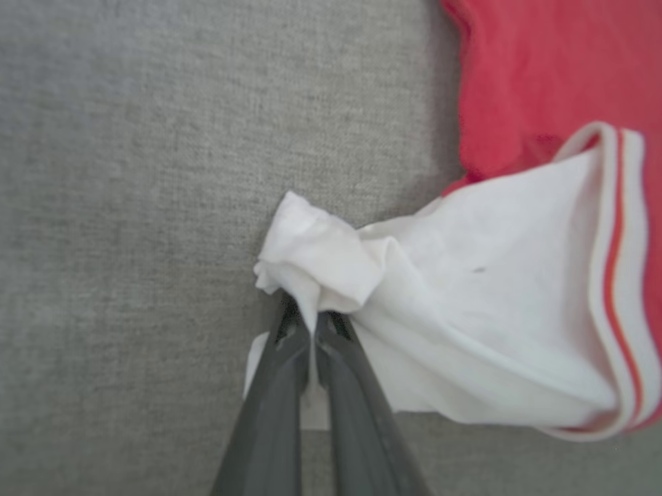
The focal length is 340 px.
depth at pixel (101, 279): 7.3 centimeters
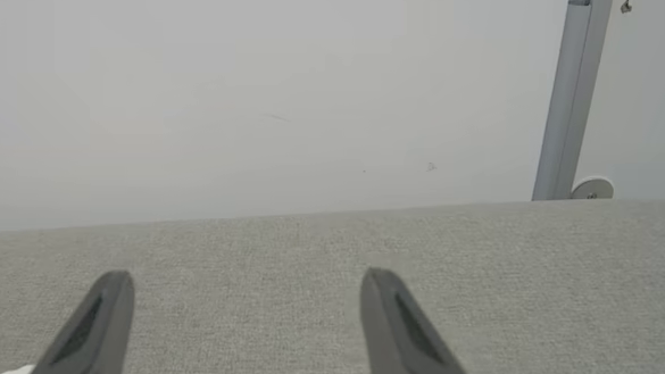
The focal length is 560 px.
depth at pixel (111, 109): 51.8 centimeters
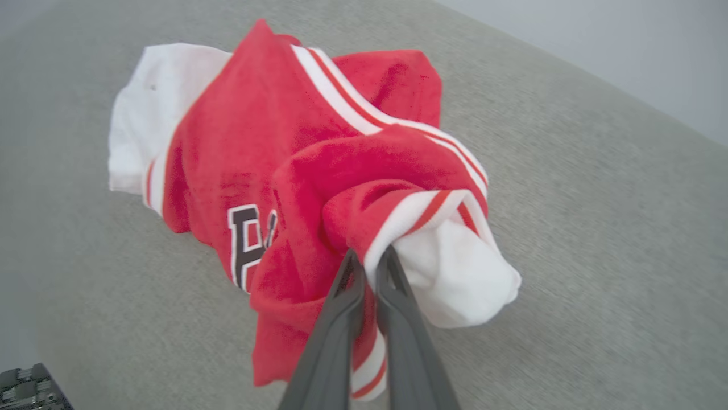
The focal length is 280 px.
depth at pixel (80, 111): 24.5 centimeters
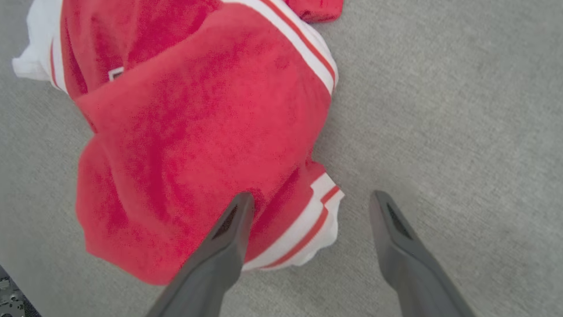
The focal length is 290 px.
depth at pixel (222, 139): 11.9 centimeters
